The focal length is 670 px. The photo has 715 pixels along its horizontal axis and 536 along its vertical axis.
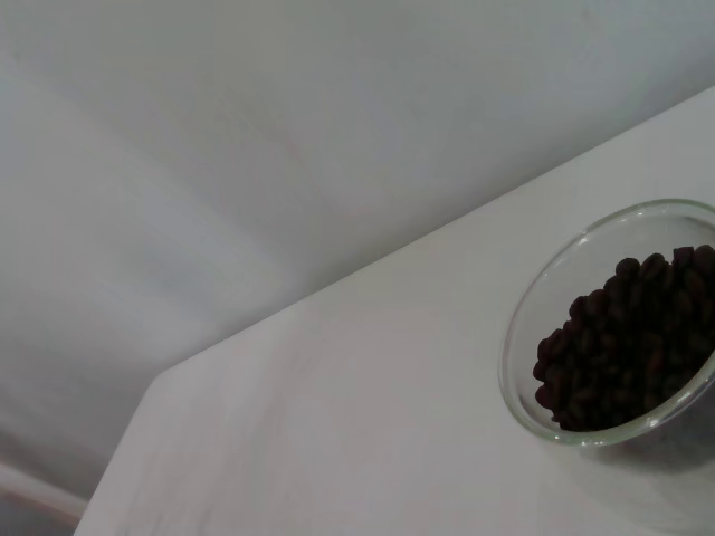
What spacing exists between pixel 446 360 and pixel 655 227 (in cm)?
17.8

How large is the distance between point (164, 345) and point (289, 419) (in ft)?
1.059

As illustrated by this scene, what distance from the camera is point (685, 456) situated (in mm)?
210

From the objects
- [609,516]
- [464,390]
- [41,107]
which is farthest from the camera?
[41,107]

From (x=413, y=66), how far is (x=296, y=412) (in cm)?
25.4

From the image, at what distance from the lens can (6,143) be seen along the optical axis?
0.540m

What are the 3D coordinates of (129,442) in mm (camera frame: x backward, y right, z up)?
(-784, -271, -199)

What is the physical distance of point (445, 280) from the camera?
0.424 metres

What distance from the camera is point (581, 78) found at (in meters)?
0.379

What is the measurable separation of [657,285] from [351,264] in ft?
1.184

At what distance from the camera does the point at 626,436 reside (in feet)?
0.579

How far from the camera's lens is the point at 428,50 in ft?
1.270

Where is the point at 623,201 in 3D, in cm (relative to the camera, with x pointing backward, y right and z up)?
(-33.3, 12.7, 3.3)

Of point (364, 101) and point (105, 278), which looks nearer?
point (364, 101)

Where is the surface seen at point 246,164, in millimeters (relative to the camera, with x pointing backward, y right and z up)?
(-500, -88, 78)

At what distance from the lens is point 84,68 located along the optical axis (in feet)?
1.505

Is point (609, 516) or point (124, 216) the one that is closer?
point (609, 516)

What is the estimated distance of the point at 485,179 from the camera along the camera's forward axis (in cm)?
45.3

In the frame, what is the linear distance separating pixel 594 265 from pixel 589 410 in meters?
0.052

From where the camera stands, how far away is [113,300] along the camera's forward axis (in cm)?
71.0

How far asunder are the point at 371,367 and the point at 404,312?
0.139 feet

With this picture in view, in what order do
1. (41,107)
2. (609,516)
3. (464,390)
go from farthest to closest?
(41,107) > (464,390) > (609,516)
